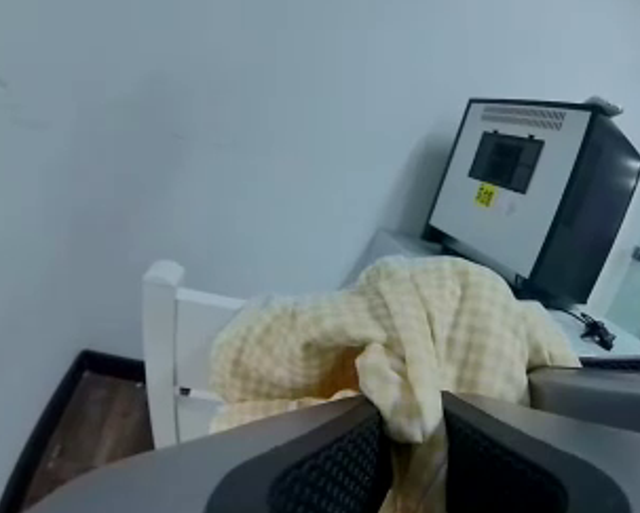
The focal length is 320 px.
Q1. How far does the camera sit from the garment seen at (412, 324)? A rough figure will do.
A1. Close to 11 cm.

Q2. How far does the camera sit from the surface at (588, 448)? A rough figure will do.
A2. Close to 5 cm.

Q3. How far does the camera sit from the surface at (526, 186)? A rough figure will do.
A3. Close to 60 cm.

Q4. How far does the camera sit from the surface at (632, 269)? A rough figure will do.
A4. Close to 130 cm.

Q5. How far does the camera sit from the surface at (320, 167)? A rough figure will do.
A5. Close to 95 cm.

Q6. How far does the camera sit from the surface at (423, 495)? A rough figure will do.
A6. Close to 9 cm.

